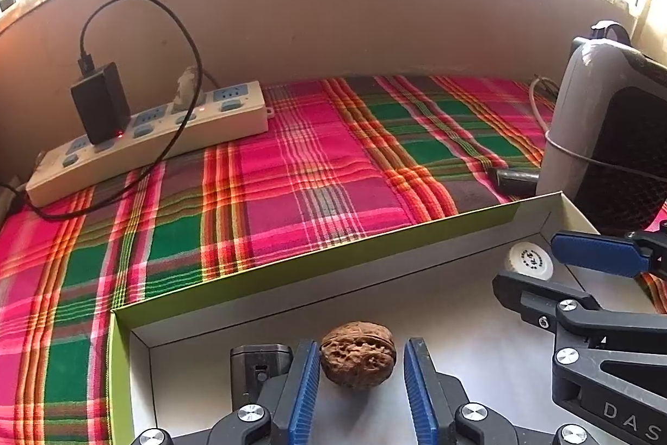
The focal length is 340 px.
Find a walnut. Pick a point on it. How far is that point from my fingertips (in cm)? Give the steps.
Where the fingertips would meet: at (360, 350), depth: about 13.1 cm
Walnut: at (359, 353), depth: about 11.7 cm
Ahead = object depth - fingertip depth = 11.7 - 13.1 = -1.4 cm
Right of the fingertips: about 0.0 cm
Down from the fingertips: about -0.2 cm
Straight-line distance = sqrt(ahead^2 + right^2 + down^2) = sqrt((-1.4)^2 + 0.0^2 + (-0.2)^2) = 1.4 cm
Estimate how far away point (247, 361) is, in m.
0.118
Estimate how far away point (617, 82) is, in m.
0.119
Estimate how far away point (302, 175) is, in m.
0.229
